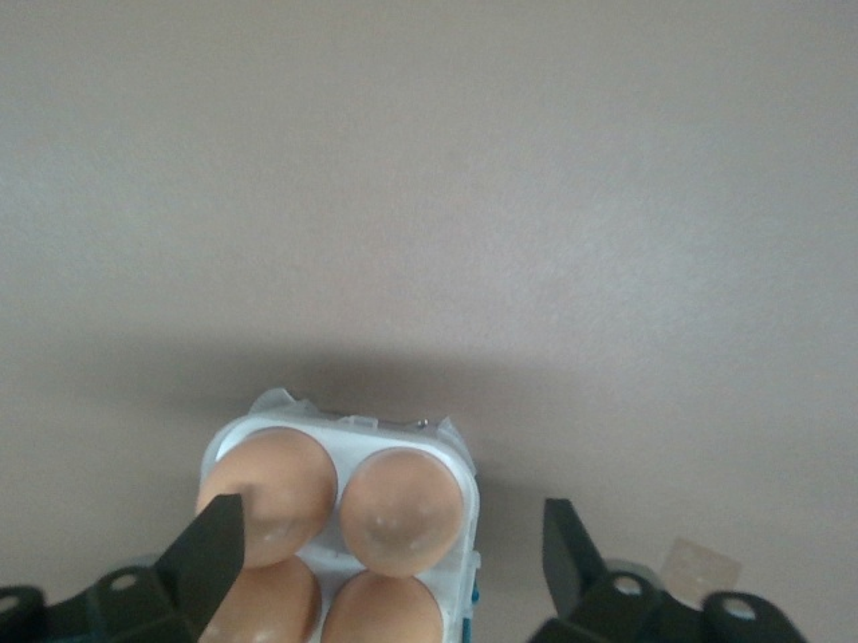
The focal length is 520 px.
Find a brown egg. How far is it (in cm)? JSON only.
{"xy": [282, 472], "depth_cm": 17.4}
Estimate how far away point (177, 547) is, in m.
0.120
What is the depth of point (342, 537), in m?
0.188
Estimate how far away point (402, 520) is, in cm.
16.7
